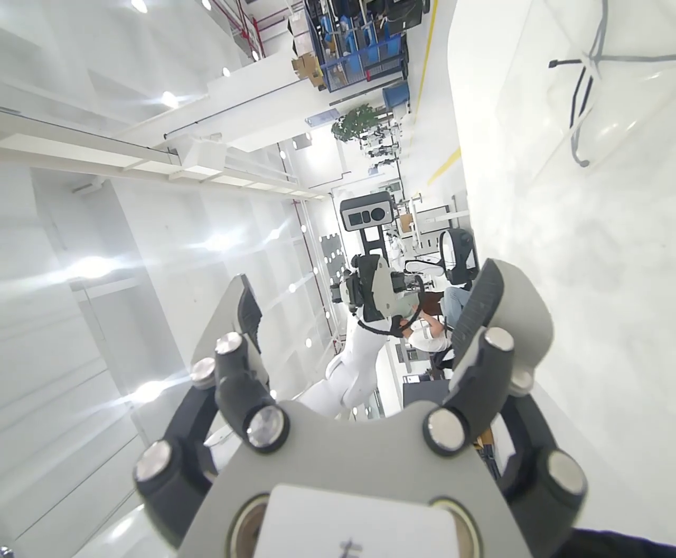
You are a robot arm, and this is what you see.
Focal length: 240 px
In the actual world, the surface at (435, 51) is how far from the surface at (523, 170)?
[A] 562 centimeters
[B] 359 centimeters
B
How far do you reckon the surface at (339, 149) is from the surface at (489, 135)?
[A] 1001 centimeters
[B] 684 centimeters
B
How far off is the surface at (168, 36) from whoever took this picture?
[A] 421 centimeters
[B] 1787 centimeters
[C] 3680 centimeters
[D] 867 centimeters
A
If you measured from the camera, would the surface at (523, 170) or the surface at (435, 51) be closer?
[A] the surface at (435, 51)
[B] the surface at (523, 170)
B
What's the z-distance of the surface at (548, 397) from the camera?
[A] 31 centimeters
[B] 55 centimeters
A
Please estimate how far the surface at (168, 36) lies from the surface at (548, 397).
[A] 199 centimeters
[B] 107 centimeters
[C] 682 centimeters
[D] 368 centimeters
C
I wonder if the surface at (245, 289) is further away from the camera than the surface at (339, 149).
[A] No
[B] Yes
A
